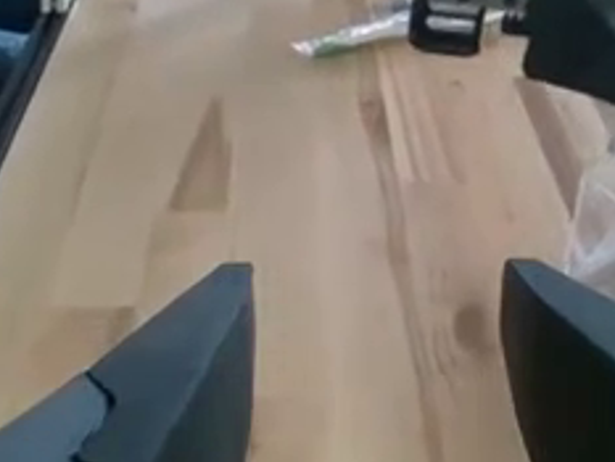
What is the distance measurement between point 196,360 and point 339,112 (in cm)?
46.2

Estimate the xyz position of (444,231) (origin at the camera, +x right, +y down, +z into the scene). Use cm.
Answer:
(7.1, -0.1, 44.4)

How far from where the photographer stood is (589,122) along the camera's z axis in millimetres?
514

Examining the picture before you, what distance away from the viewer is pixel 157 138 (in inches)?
20.12

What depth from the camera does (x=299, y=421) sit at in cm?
35.6

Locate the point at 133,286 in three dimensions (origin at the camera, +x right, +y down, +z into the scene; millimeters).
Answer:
(-84, 26, 416)

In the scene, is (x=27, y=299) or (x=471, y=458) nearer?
(x=471, y=458)

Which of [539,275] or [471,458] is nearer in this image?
[539,275]

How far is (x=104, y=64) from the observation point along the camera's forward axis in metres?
0.58

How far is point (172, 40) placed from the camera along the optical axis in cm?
60.2

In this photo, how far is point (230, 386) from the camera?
8.8 centimetres

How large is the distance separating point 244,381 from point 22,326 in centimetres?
33.1

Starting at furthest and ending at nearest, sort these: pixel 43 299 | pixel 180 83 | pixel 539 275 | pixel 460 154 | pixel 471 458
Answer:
pixel 180 83 → pixel 460 154 → pixel 43 299 → pixel 471 458 → pixel 539 275

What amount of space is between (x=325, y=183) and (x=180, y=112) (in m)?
0.12

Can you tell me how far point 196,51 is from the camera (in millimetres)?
591

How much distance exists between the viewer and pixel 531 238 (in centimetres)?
43.8

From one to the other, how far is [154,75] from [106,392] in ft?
1.70

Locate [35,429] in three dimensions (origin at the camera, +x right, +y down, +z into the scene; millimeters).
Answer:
(-20, 15, 65)

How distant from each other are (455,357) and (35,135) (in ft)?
0.95

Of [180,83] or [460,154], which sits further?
[180,83]

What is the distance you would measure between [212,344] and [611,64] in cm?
28.1

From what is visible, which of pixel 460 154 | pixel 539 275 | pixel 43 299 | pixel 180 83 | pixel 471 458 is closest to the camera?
pixel 539 275

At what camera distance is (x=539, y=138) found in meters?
0.50
